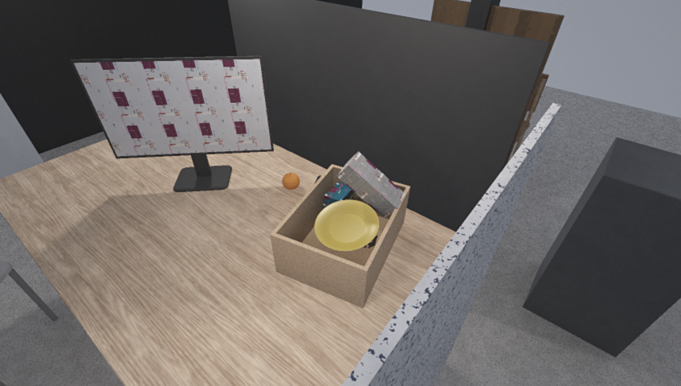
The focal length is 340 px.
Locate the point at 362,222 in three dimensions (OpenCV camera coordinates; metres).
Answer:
(0.070, 0.092, 1.079)

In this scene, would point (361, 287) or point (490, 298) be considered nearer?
point (361, 287)

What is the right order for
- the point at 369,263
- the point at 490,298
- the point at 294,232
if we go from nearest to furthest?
the point at 369,263
the point at 294,232
the point at 490,298

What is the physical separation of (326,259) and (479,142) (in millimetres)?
855

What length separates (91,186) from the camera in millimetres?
1411

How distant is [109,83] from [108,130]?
0.193m

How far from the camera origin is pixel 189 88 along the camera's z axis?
121.3 cm

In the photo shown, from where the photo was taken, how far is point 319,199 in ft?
4.002

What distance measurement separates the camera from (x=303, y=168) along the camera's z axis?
5.047 ft

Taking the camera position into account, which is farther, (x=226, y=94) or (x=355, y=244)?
(x=226, y=94)

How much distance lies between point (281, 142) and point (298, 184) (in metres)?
0.947

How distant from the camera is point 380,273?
109.1 cm

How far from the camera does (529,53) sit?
44.65 inches

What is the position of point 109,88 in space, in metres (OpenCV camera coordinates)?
(-0.798, -0.362, 1.182)

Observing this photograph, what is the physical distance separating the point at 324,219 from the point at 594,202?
1201 millimetres

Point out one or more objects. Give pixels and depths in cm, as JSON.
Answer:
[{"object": "monitor", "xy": [181, 110], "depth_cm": 126.1}, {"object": "plate", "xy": [346, 225], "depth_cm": 107.6}, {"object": "box", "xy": [371, 185], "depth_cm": 106.3}]

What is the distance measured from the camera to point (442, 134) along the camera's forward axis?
148.4cm

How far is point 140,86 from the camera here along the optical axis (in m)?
1.190
